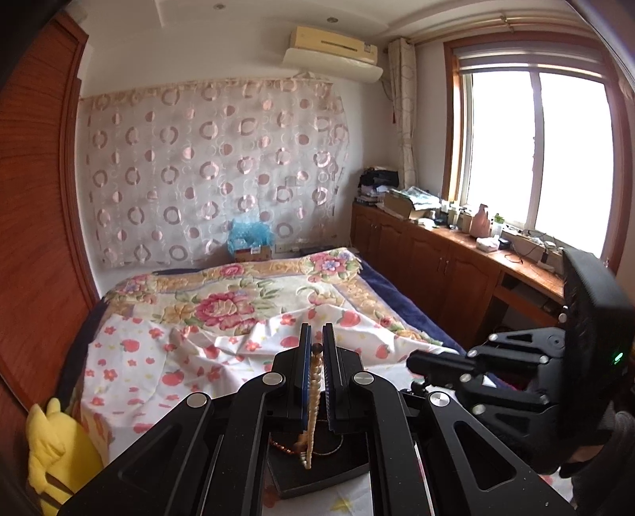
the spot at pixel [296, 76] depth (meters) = 1.6
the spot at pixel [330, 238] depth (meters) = 2.3
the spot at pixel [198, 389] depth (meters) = 0.6
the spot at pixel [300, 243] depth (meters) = 2.2
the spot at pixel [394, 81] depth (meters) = 1.6
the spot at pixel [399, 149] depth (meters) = 1.9
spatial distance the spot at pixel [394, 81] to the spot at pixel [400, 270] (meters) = 1.7
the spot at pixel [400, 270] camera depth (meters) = 1.8
